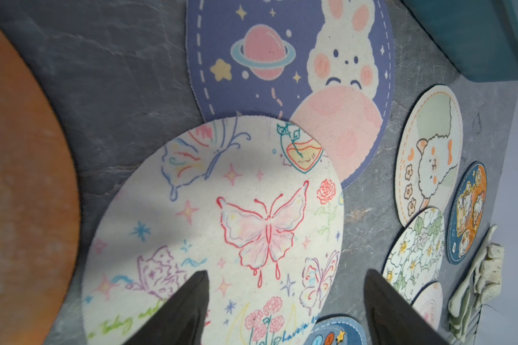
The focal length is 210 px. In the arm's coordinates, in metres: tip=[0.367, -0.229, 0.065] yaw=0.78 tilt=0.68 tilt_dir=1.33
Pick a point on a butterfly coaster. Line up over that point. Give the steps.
Butterfly coaster: pixel (222, 222)
Going straight down, the gripper lands at: (240, 241)
Gap right in the image ≈ -0.011 m
Gap up in the image ≈ 0.013 m
Image right, in the arm's axes = (cos(yaw), sin(yaw)) = (cos(0.78), sin(0.78)) = (0.711, 0.703)
Image up, in the arm's axes = (-sin(yaw), cos(yaw)) = (-0.703, 0.711)
Move = gap right × image right + gap up × image up = -0.011 × (0.711, 0.703) + 0.013 × (-0.703, 0.711) = (-0.017, 0.002) m
New position = tip + move = (0.367, -0.229) + (-0.017, 0.002) = (0.350, -0.227) m
Length of the move = √((-0.017)² + 0.002²) = 0.017 m
Lined up before moving (within 0.02 m)? 0.017 < 0.02, so yes
